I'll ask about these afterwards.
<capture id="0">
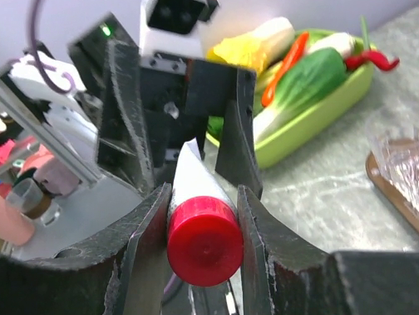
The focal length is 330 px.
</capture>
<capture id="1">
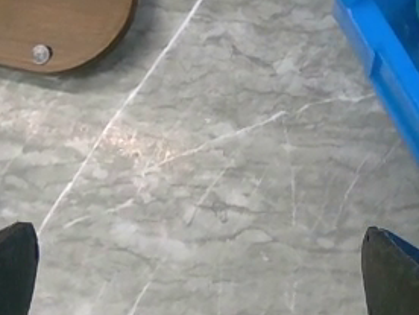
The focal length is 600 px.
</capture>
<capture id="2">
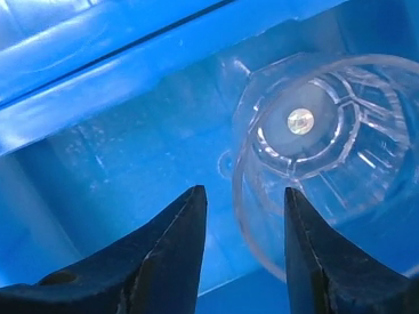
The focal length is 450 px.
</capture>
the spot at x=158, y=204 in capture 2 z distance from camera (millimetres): 237
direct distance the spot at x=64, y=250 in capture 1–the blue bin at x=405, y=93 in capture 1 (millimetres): 218
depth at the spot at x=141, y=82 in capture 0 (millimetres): 270
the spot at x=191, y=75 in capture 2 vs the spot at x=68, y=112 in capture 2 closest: spot at x=68, y=112 in capture 2
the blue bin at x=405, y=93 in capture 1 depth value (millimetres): 301
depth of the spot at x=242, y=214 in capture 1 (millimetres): 355
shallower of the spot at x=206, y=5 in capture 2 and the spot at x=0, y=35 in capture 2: spot at x=206, y=5 in capture 2
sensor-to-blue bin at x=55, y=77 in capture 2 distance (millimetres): 107
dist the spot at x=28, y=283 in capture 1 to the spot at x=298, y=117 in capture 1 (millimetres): 243
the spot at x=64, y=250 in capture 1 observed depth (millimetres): 366
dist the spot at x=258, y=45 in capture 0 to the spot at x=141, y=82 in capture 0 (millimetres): 488
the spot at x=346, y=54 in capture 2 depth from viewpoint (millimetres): 209
